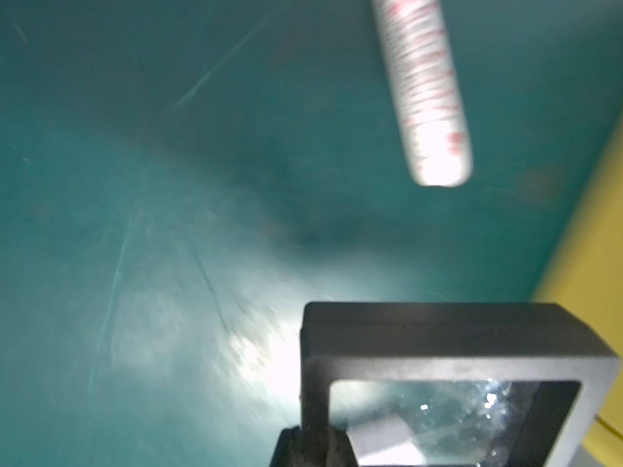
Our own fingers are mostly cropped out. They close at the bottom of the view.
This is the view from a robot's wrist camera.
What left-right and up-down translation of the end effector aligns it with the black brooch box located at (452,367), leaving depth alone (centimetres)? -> Right: 3 centimetres / up: 4 centimetres.
